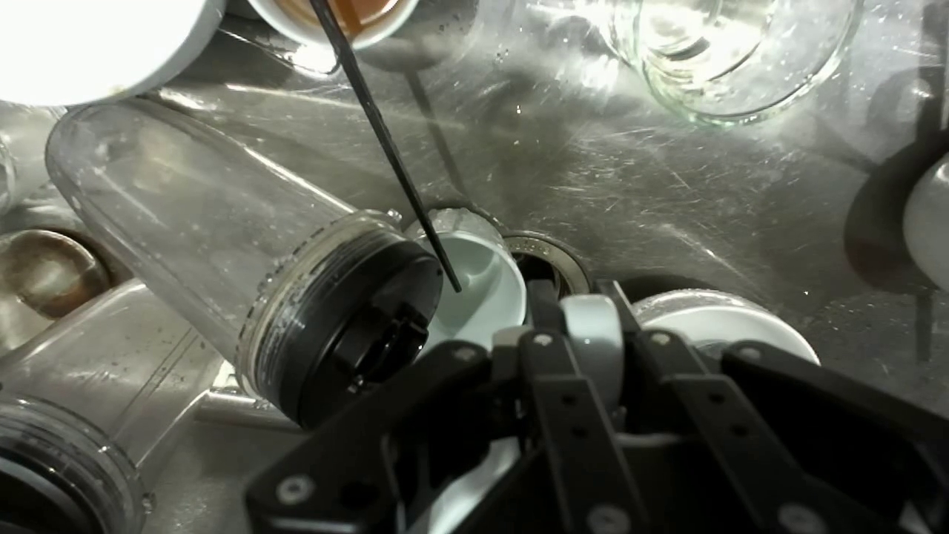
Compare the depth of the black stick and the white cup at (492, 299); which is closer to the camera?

Looks like the black stick.

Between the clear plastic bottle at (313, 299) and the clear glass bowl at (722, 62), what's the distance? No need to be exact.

roughly 9 inches

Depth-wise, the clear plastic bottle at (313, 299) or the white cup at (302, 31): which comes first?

The closer one is the clear plastic bottle.

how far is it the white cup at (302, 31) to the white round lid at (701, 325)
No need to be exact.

Looks like 11 inches.

